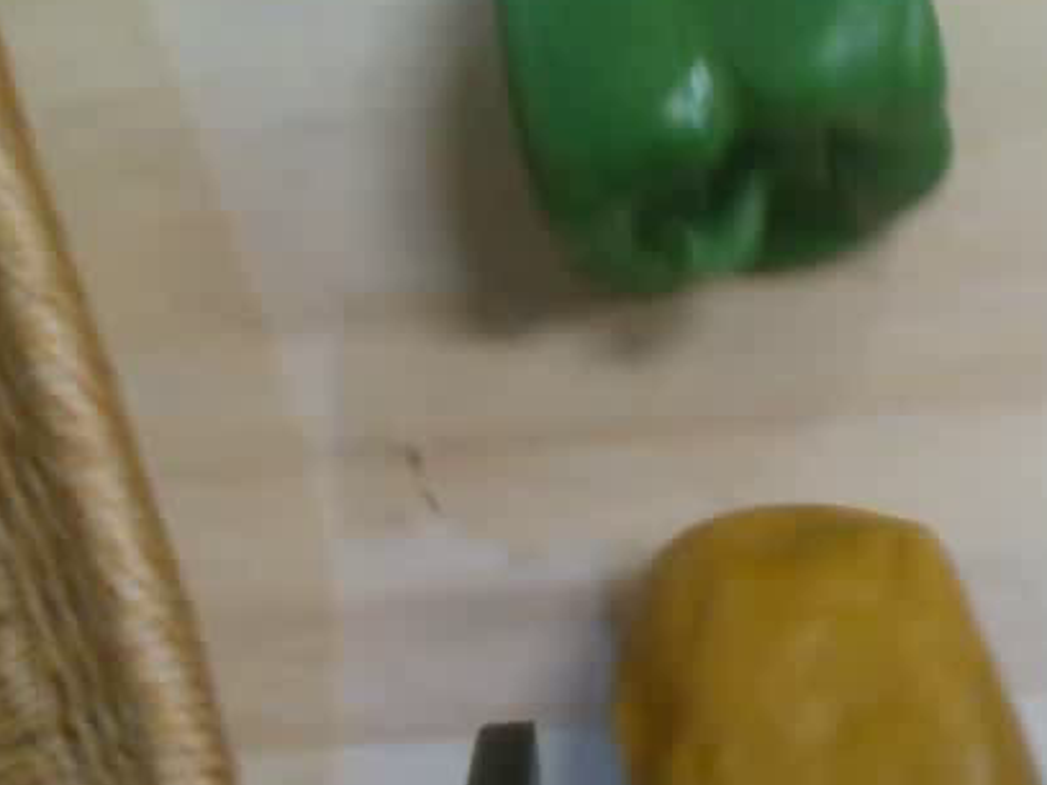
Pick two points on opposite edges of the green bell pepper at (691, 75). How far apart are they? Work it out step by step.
Physical span: about 6.1 cm
Opposite edges: (506, 95), (942, 48)
Span in pixels = sqrt((942 - 506)^2 + (95 - 48)^2) = 439 px
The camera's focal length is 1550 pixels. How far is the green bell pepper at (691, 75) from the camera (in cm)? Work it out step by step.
Distance = focal length * physical span / span in pixels = 1550 * 6.1 / 439 = 21.5 cm
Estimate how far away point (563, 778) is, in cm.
26.1
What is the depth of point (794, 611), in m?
0.222
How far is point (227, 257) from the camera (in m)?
0.279
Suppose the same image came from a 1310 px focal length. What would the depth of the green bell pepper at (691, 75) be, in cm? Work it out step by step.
Distance = focal length * physical span / span in pixels = 1310 * 6.1 / 439 = 18.2 cm
